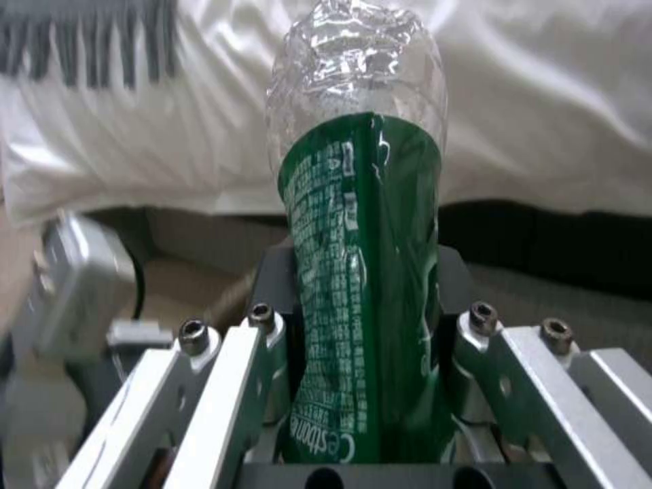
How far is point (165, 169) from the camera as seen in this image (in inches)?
14.78

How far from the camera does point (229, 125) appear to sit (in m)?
0.35

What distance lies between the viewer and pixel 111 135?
38.6 cm

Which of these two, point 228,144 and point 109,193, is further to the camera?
point 109,193

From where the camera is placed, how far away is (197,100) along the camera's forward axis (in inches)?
13.67

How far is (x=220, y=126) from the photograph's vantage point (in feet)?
1.14

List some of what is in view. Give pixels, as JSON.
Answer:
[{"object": "green-labelled bottle", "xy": [364, 284]}]

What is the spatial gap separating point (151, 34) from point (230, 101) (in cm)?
10.5

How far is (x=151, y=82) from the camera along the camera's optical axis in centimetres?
35.7

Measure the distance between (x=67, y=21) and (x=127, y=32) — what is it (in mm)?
86

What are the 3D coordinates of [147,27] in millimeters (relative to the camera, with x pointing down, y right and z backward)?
(-177, -196, -353)

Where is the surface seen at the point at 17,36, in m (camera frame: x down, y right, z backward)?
(-0.195, -0.388, -0.405)

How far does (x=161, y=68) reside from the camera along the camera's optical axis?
35.1 centimetres

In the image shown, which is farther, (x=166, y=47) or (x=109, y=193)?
(x=109, y=193)

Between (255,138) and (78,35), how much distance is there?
23.9cm

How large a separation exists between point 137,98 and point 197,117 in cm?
7.8

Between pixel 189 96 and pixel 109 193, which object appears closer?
pixel 189 96

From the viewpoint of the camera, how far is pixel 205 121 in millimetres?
349
